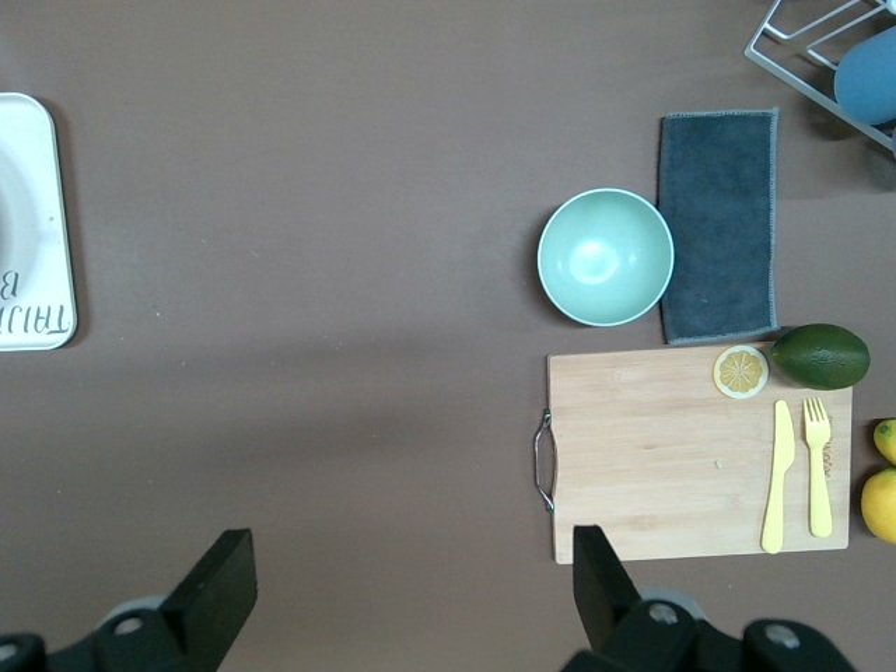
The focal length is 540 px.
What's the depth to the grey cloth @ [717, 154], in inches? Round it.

22 inches.

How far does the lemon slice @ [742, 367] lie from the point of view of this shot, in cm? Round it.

I'd estimate 58 centimetres.

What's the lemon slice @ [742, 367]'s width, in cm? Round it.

I'd say 6 centimetres.

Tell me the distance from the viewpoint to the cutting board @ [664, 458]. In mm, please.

Somewhere near 590 millimetres.

